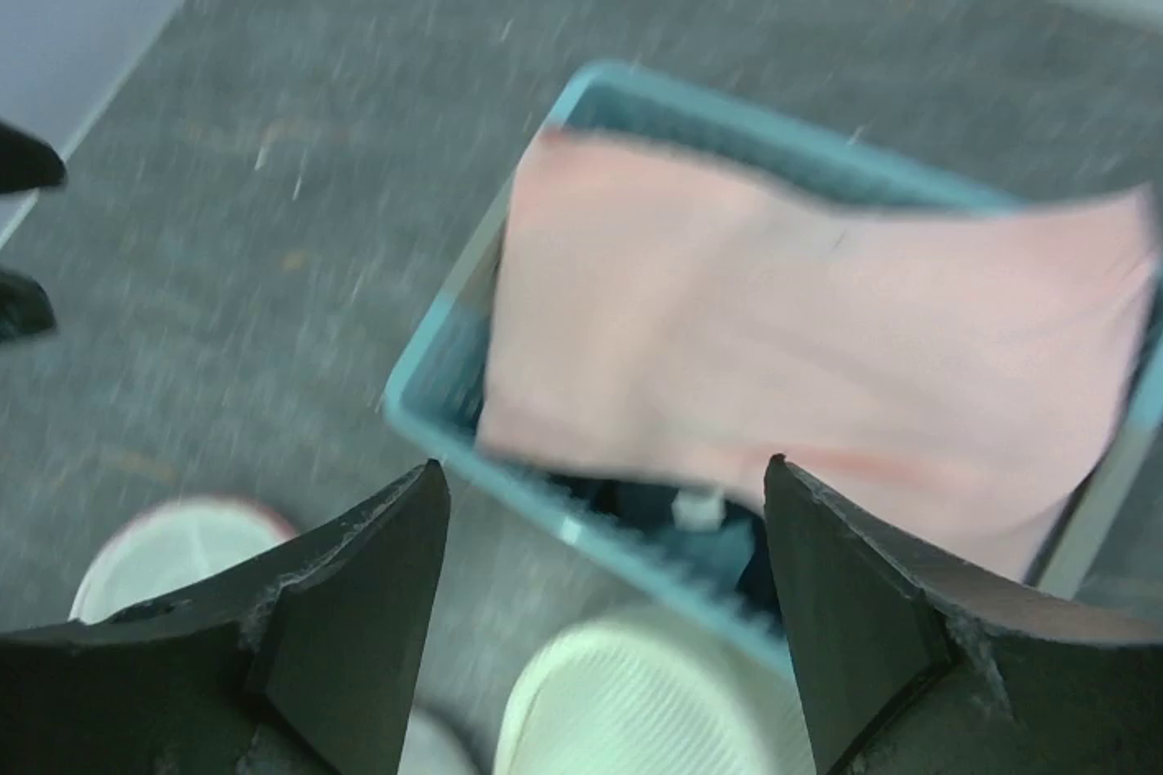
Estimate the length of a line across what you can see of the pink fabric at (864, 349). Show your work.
Physical size ≈ 26.3 cm
Endpoints: (498, 291), (1126, 391)
Size in pixels = √((1126 - 498)² + (391 - 291)²) = 636 px
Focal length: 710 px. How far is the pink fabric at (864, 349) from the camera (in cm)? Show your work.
Distance = focal length · physical size / size in pixels = 710 · 26.3 / 636 = 29.4 cm
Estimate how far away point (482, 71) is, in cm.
48.9
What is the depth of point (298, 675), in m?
0.078
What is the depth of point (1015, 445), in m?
0.250
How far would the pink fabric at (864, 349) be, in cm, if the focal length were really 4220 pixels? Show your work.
Distance = focal length · physical size / size in pixels = 4220 · 26.3 / 636 = 174.5 cm
